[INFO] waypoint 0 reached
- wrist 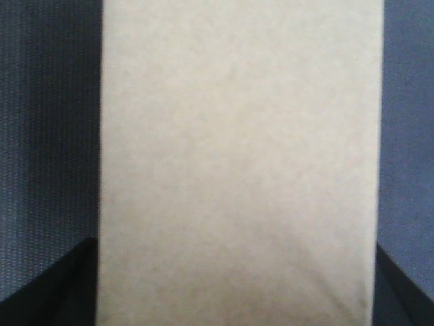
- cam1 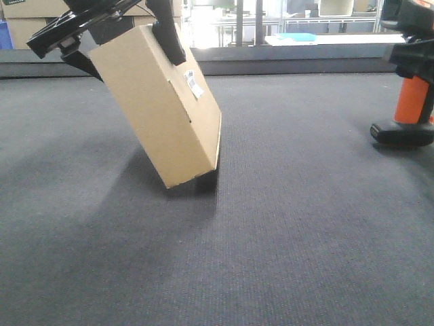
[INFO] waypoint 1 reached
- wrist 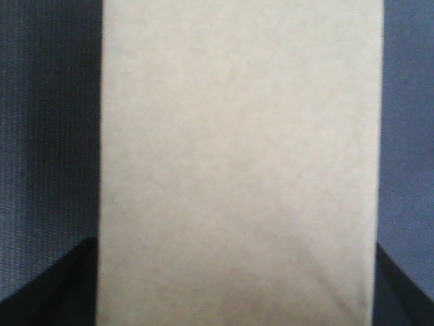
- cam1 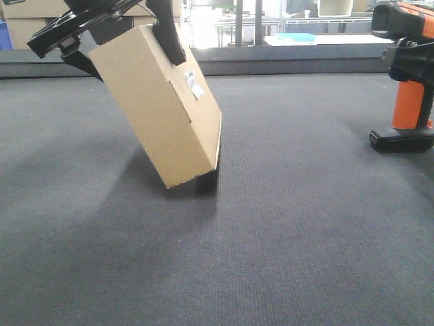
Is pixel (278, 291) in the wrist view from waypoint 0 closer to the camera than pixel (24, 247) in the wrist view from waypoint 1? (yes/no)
yes

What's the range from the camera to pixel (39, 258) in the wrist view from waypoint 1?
167 mm

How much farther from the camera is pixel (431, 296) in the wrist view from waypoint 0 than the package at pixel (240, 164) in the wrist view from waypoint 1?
197 mm

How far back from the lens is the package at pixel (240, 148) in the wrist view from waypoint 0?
74 mm

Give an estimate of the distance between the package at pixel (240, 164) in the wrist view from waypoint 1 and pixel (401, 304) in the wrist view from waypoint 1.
40 mm

